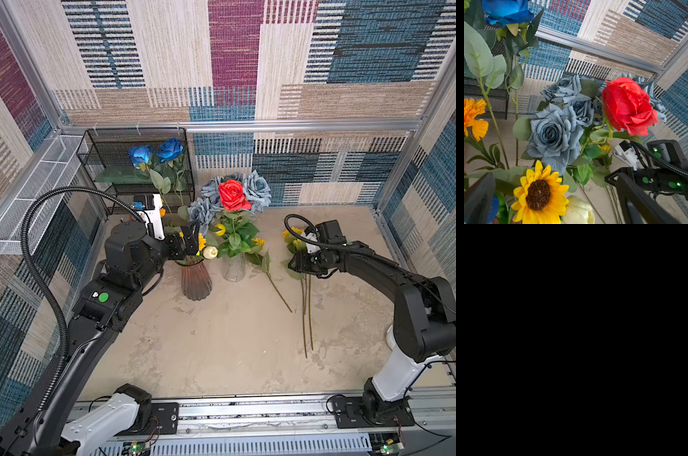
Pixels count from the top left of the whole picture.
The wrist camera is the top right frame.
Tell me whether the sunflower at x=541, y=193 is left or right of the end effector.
left
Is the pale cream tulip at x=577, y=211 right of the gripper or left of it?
right
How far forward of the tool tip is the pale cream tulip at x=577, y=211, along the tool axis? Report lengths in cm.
2.5
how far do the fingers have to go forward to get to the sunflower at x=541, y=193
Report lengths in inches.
1.4
